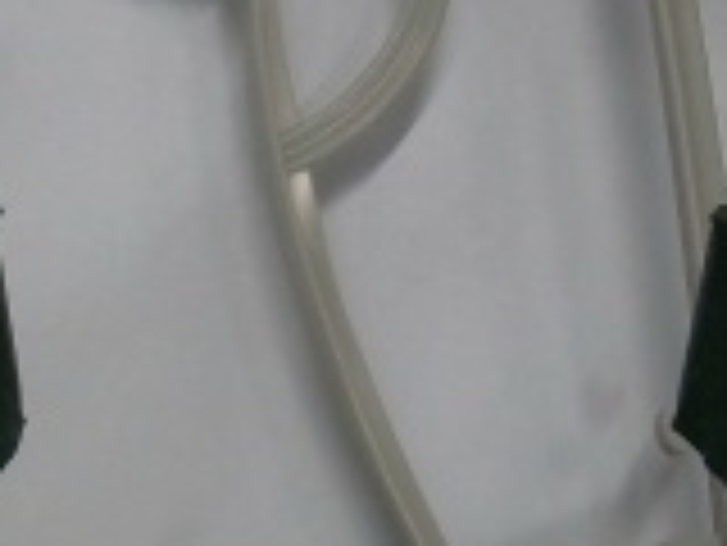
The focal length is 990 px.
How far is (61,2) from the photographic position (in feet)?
0.739

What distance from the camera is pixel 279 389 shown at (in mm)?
196

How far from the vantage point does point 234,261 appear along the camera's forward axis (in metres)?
0.207

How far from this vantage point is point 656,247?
0.237 m

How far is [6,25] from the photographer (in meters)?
0.219

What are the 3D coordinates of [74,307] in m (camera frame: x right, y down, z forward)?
(-0.058, 0.007, 0.193)

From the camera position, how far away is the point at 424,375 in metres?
0.206

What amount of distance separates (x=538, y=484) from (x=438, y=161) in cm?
7.7

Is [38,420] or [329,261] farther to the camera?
[329,261]

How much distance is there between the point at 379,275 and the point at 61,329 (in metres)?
0.068

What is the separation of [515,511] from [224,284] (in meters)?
0.075

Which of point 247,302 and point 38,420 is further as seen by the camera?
point 247,302

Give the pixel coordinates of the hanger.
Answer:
[352,379]

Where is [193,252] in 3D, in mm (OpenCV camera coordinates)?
(-36, -4, 205)

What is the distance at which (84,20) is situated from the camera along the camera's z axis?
0.225m

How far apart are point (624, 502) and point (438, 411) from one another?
43 millimetres

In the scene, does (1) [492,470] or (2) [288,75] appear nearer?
(1) [492,470]

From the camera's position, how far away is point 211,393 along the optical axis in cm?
19.2
